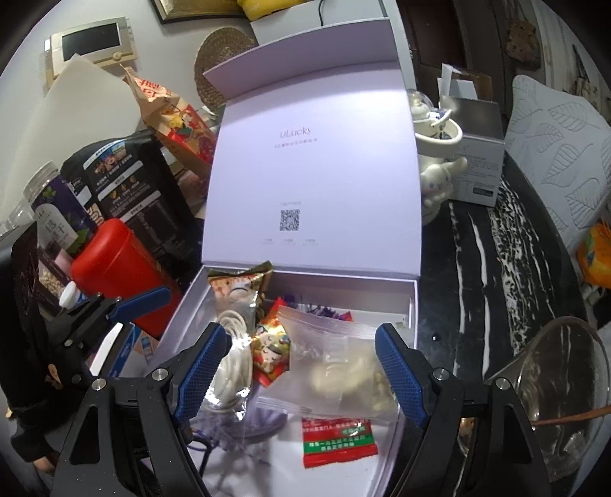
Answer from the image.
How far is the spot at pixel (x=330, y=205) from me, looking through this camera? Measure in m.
About 0.191 metres.
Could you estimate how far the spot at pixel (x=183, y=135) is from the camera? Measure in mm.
About 225 millimetres.
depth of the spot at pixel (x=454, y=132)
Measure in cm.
About 17.8 centimetres.
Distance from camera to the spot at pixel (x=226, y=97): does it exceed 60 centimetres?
No.
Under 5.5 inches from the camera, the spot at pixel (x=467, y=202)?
No.
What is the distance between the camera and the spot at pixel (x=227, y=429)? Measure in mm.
About 151 millimetres.
